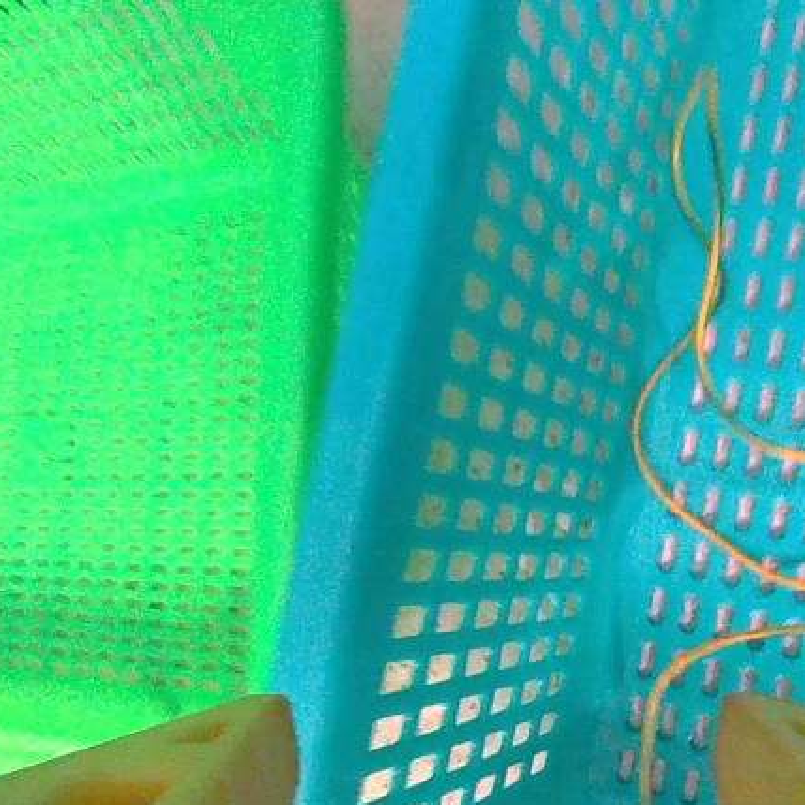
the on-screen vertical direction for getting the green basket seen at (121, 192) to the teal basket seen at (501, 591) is down
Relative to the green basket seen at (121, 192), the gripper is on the right.
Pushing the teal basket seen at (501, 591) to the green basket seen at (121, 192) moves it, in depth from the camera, farther
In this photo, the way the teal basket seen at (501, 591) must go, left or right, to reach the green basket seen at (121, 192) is left.
